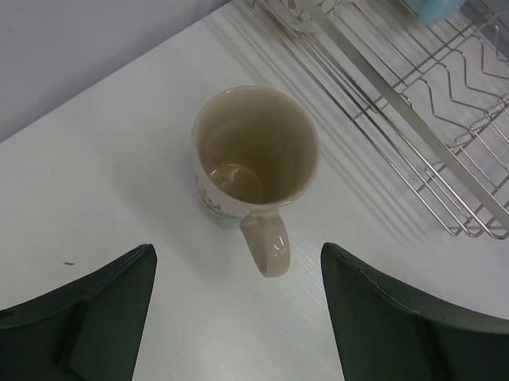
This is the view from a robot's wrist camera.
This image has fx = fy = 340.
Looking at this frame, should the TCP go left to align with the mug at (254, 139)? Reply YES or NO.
NO.

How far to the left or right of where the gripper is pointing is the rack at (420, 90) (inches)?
Right 9.2 inches.

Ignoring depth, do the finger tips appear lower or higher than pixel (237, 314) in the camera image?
Higher.

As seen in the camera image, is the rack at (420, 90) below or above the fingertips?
Above.

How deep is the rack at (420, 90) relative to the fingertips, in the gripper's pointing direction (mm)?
315 millimetres.

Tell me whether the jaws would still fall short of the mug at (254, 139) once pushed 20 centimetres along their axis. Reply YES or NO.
NO.

